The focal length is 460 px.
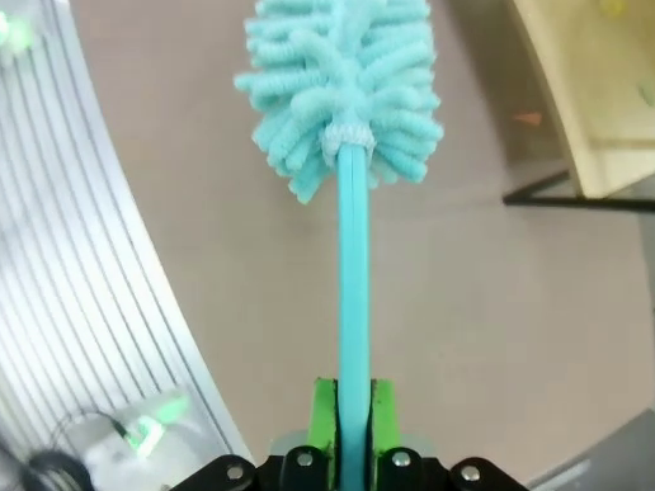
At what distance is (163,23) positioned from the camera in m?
0.46

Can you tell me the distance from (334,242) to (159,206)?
0.20 meters

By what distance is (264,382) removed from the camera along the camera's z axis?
1.699 ft

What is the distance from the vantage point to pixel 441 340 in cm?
52.9

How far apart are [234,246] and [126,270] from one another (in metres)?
0.23

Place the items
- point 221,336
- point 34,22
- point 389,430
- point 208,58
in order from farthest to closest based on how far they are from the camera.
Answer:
1. point 34,22
2. point 221,336
3. point 208,58
4. point 389,430

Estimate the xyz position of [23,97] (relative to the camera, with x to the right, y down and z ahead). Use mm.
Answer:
(-470, -238, 578)

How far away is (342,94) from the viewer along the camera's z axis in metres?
0.14

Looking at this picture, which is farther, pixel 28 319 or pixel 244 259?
pixel 28 319

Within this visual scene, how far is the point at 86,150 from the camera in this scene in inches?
23.60

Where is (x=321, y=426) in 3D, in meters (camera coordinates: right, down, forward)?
(-0.001, 0.049, 0.118)

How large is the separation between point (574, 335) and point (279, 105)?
1.800 feet

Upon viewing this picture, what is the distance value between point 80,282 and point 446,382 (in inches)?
21.23

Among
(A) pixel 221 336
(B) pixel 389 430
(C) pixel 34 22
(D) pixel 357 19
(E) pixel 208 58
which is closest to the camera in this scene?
(B) pixel 389 430

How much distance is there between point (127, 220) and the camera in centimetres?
61.7

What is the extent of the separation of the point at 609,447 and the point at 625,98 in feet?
5.83

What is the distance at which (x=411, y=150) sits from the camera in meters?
0.16

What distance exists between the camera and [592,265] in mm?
535

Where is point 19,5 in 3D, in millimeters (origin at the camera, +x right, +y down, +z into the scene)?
(-486, -392, 542)

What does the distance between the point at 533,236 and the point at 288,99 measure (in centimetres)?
45.9

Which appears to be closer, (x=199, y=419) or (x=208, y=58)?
(x=208, y=58)

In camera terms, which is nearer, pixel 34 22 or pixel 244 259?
pixel 244 259

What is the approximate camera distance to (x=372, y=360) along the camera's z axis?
526 millimetres
